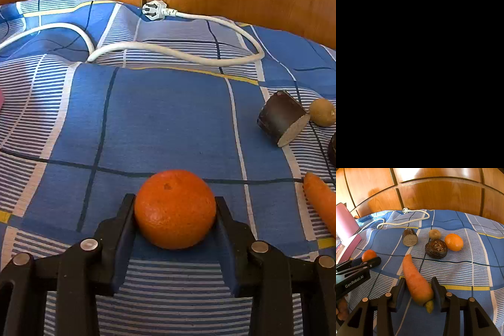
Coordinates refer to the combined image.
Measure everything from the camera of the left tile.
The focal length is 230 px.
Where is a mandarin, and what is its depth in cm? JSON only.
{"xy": [175, 209], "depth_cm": 9.2}
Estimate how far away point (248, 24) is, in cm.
30.0
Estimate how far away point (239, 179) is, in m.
0.14
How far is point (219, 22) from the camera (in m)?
0.27
